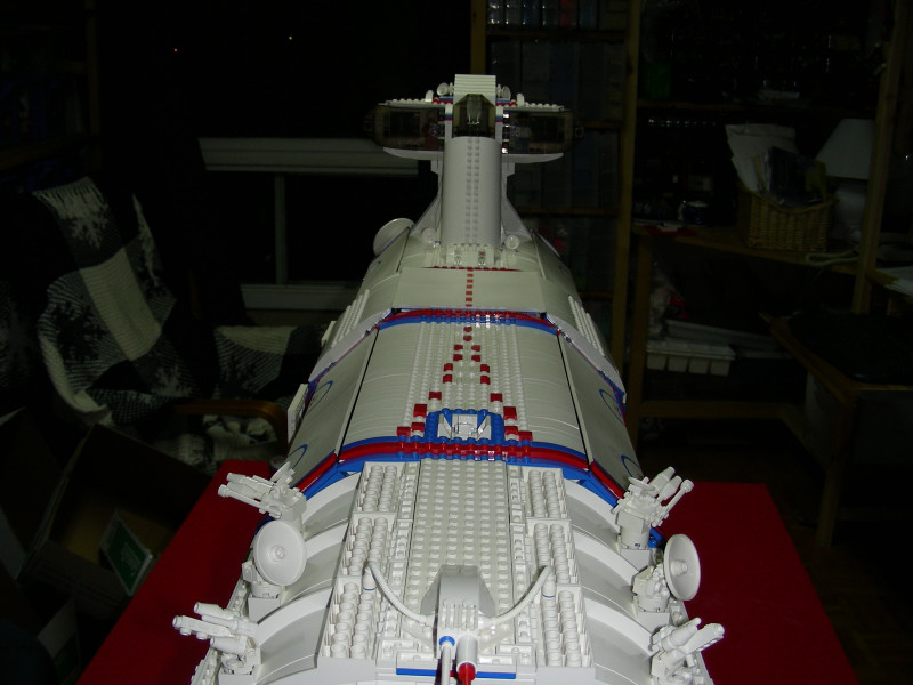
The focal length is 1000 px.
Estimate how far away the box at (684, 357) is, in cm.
342.1
